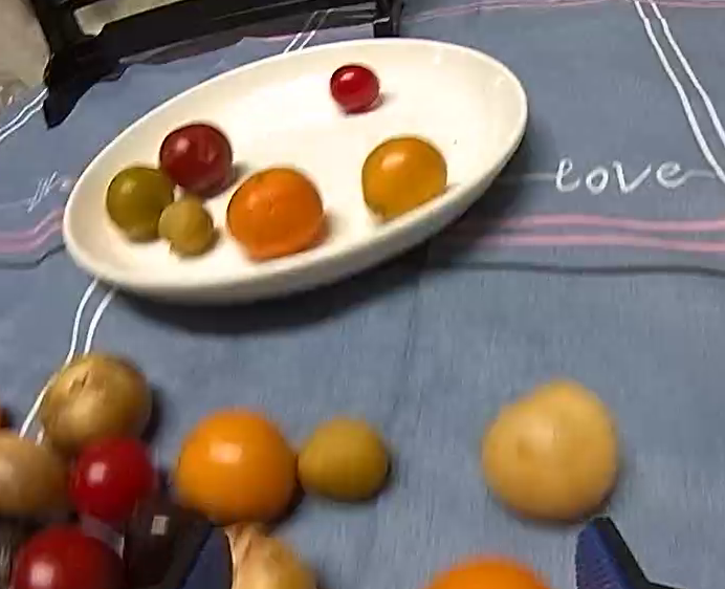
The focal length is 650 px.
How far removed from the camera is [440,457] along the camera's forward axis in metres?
0.199

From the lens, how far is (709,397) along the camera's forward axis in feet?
0.623

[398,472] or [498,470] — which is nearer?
[498,470]

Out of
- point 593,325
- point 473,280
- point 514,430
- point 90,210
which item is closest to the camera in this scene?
point 514,430

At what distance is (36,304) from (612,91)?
0.353 m

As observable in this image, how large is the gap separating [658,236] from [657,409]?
0.092m

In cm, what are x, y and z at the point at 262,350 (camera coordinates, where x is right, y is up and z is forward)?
(-4.0, -2.2, 25.8)

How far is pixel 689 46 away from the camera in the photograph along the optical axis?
388 mm

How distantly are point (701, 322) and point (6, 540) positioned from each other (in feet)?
0.846

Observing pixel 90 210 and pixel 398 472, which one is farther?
pixel 90 210

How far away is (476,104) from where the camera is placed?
0.350 meters

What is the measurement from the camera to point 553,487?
0.526 ft

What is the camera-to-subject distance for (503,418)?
0.567ft

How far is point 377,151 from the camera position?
283 mm

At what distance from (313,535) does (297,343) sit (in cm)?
8.8

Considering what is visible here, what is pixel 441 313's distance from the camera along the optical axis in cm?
24.9

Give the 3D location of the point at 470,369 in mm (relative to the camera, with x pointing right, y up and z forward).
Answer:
(38, -26, 225)

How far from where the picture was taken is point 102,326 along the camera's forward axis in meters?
0.288

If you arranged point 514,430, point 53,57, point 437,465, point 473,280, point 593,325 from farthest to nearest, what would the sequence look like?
point 53,57, point 473,280, point 593,325, point 437,465, point 514,430

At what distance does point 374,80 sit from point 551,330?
0.734 ft

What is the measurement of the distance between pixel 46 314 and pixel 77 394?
0.367 ft

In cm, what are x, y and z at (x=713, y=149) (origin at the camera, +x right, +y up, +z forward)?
(17.9, 8.0, 29.2)

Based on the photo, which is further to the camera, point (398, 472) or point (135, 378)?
point (135, 378)
